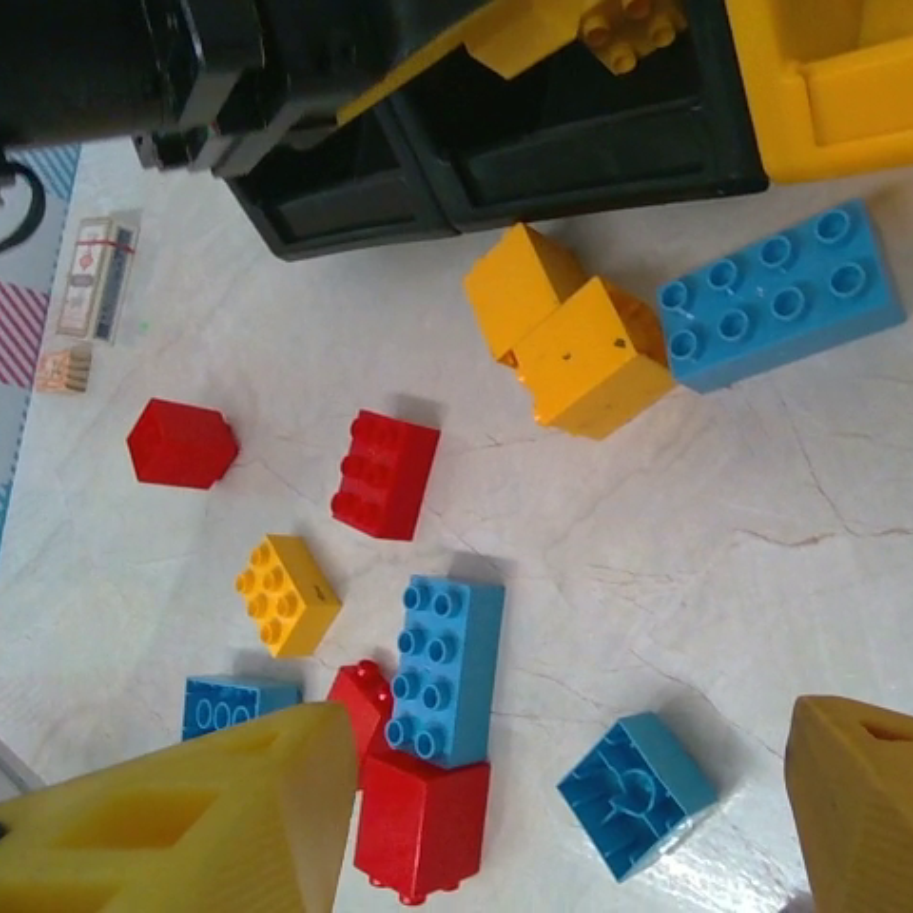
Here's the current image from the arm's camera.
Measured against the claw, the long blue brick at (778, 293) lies right.
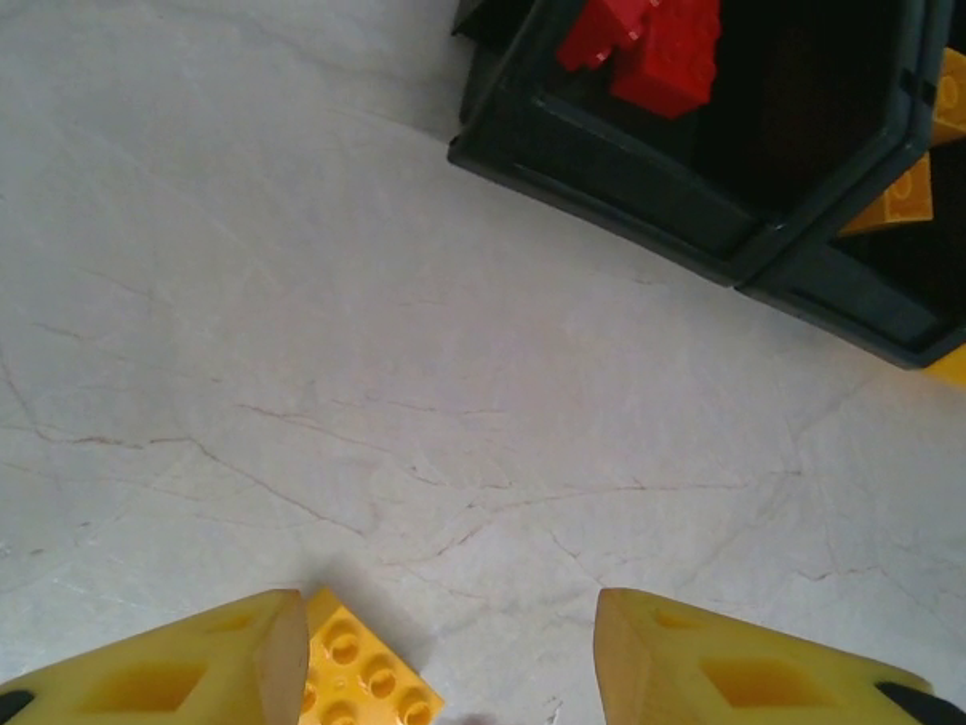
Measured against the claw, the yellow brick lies left.
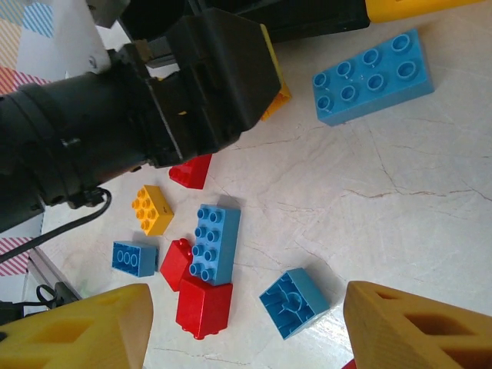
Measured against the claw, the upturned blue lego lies right.
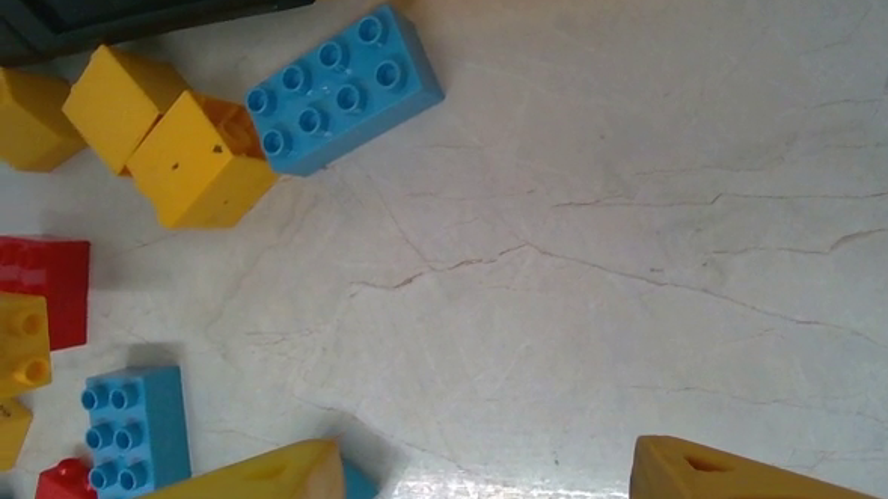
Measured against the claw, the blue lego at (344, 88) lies left.
